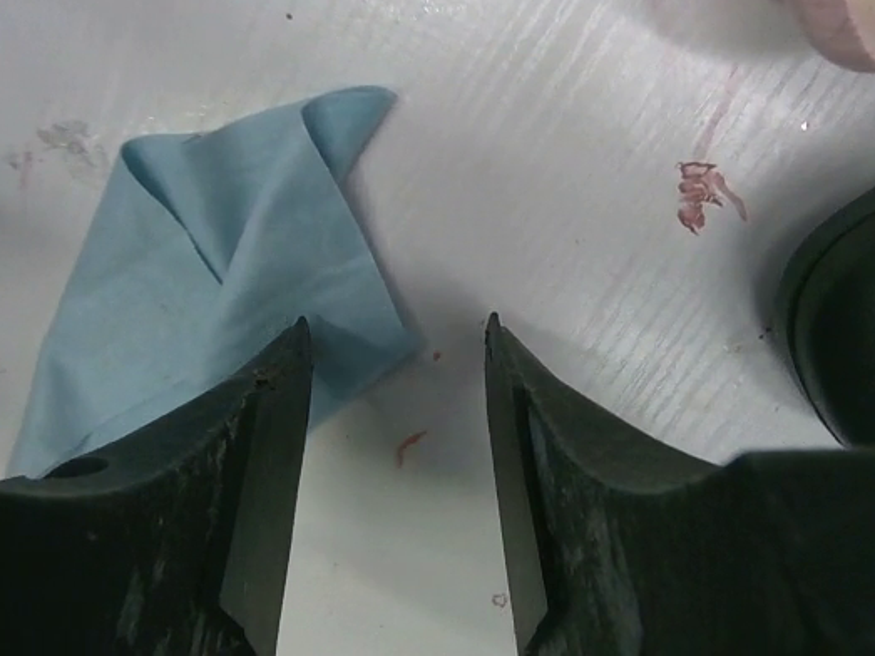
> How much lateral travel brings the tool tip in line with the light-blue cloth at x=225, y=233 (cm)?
3.9 centimetres left.
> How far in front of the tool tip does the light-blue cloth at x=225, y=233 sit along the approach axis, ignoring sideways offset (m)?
0.019 metres.
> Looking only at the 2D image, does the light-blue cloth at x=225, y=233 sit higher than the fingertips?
Yes.
